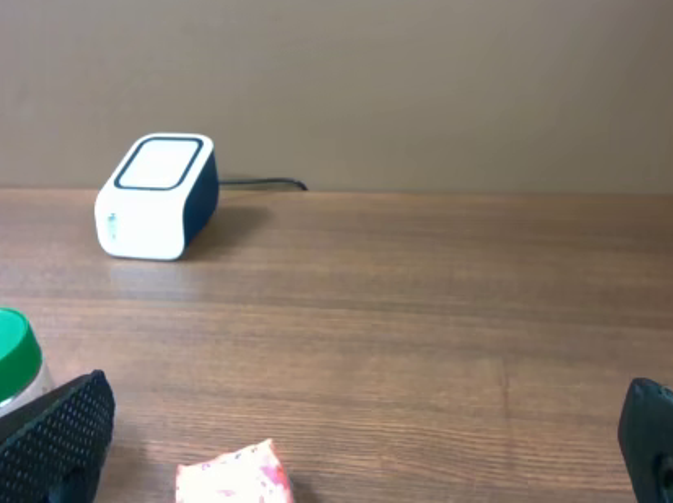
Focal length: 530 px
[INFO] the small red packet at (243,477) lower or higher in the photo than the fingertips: Lower
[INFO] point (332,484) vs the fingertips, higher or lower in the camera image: Lower
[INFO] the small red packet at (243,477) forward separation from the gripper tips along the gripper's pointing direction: 105 mm
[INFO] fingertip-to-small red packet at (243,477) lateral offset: Left 60 mm
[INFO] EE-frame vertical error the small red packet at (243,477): Down 154 mm
